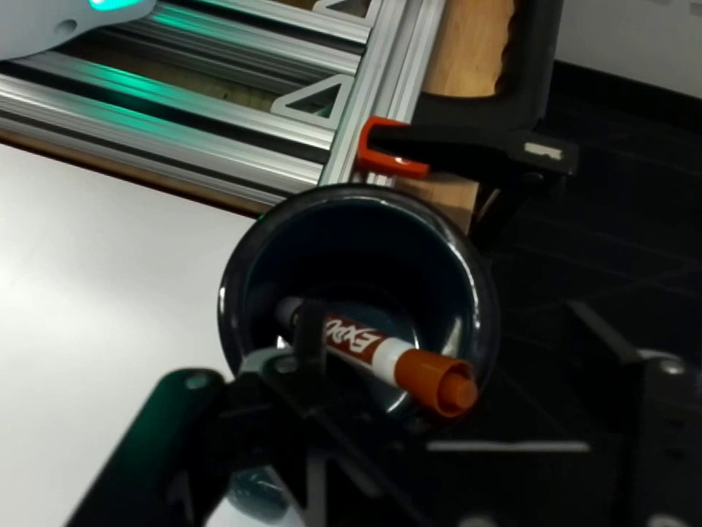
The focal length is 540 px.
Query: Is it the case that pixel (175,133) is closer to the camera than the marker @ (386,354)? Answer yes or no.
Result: No
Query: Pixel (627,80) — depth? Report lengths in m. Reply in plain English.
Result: Around 1.285 m.
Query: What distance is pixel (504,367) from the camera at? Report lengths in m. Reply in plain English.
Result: 1.062 m, roughly.
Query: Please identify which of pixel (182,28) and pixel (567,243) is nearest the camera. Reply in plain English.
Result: It's pixel (182,28).
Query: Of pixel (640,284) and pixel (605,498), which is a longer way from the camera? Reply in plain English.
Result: The farther one is pixel (640,284).
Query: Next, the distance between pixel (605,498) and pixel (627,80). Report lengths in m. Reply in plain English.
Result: roughly 1.429 m
